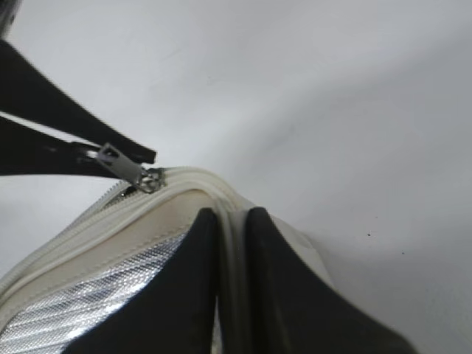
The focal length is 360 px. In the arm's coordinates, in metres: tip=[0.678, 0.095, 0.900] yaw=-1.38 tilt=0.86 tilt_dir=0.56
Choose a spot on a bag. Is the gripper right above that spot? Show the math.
Bag: at (172, 265)
Going straight down, the gripper lands at: (305, 266)
Gap right in the image ≈ 0.000 m
Gap up in the image ≈ -0.011 m
Image right, in the arm's axes = (cos(yaw), sin(yaw)) = (cos(-1.38), sin(-1.38)) = (0.190, -0.982)
Image up, in the arm's axes = (-sin(yaw), cos(yaw)) = (0.982, 0.190)
Move = gap right · image right + gap up · image up = 0.000 · (0.190, -0.982) + (-0.011) · (0.982, 0.190) = (-0.011, -0.002) m
Target = tip + move = (0.678, 0.095) + (-0.011, -0.002) = (0.667, 0.093) m
Distance to move = √((-0.011)² + (-0.002)²) = 0.011 m
Lined up (within 0.02 m)? 0.011 < 0.02, so yes
